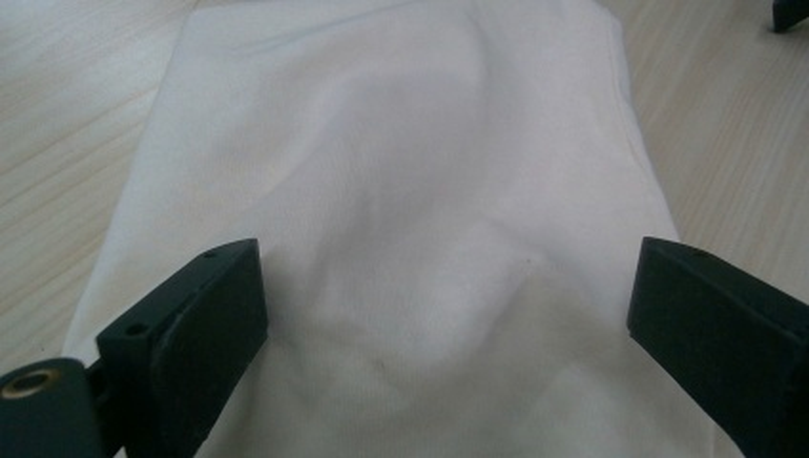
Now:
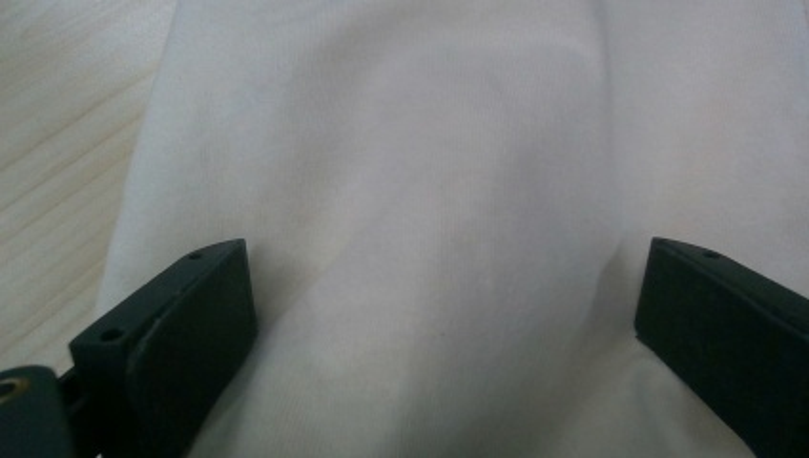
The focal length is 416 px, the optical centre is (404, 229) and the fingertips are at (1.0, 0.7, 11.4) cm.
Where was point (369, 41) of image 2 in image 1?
[319, 67]
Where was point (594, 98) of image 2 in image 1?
[476, 110]
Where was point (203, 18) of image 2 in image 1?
[193, 48]
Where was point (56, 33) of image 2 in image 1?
[67, 58]
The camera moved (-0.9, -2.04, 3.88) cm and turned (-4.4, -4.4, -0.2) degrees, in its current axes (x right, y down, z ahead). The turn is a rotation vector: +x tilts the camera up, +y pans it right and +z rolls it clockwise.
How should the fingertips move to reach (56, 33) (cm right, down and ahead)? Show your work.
Same point in image 1: (67, 58)
Lens distortion: small
With the camera's turn undone = (67, 58) rotated by (4.4, 4.4, 0.2) degrees = (107, 29)
Shift in x = 107 - 56 = 51 px
Pixels from centre = 107 - 404 = -297 px
Depth = (focal length * move right - pixels from centre * move ahead) / shift = (416 * (-0.9) - (-297) * 3.88) / 51 = (-374.4 - (-1152.36)) / 51 = 777.96 / 51 = 15.3 cm
Right of the camera ≈ -13.0 cm
Down from the camera ≈ -7.2 cm
Offset = (right, down, depth) - fingertips = (-13.0, -7.2, 15.3) - (1.0, 0.7, 11.4) = (-14.0, -7.9, 3.9) cm
If I closed now, would that point be between the fingertips? no
